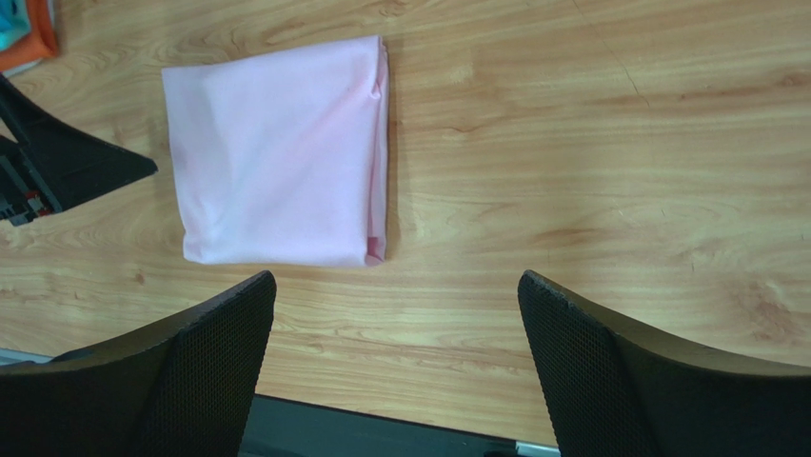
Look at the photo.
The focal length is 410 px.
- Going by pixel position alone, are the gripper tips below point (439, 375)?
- No
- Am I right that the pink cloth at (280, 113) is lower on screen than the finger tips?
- No
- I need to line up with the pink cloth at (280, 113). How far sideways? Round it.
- Left by 11 centimetres
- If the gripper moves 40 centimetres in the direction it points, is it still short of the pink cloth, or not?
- No
